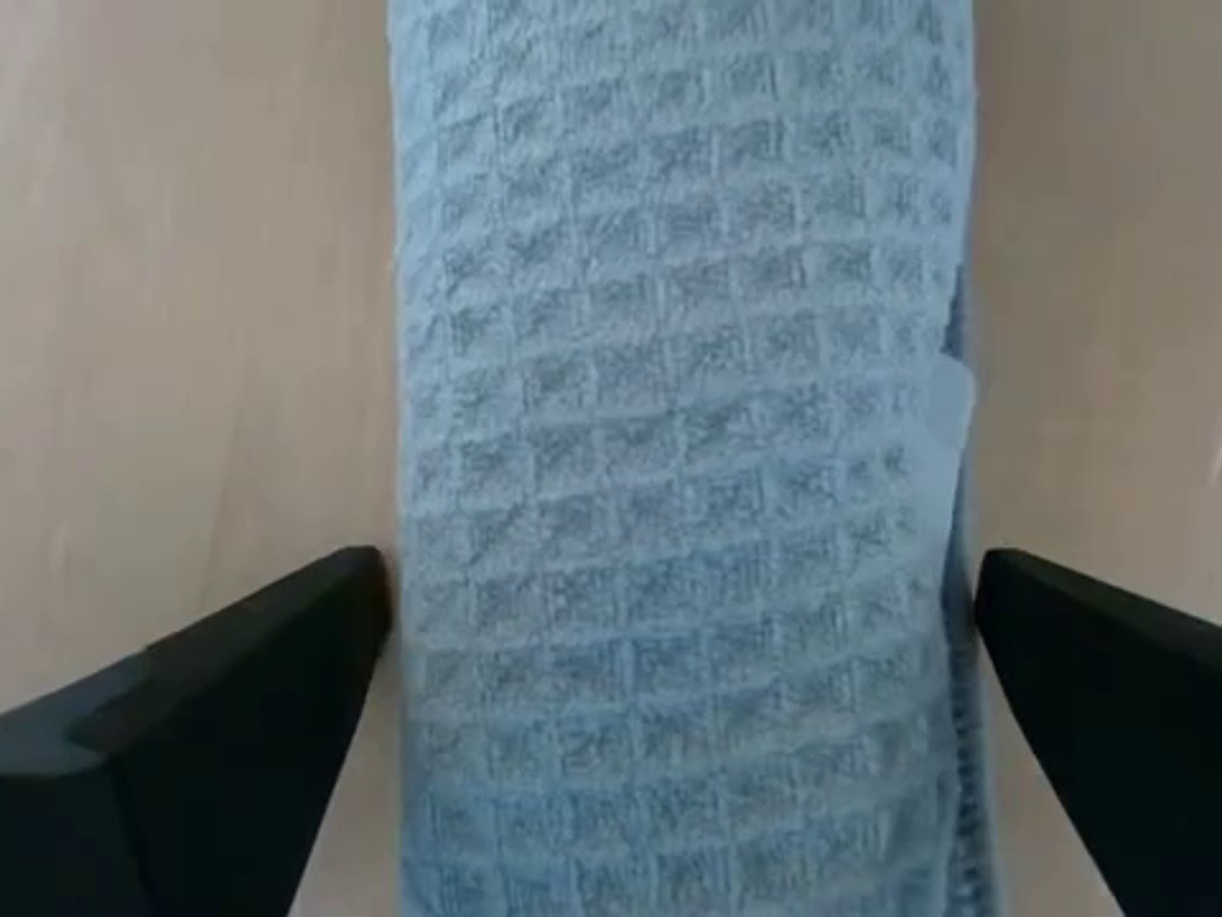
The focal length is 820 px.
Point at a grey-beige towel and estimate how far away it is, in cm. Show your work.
Position in the image: (675, 459)
Endpoints: (399, 462), (962, 454)
Span in pixels = sqrt((962 - 399)**2 + (462 - 454)**2) = 563 px
Real span ~ 6.8 cm
Depth = focal length * real span / span in pixels = 820 * 6.8 / 563 = 9.9 cm
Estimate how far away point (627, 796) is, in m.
0.090
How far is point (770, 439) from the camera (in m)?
0.091
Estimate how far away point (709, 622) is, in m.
0.090
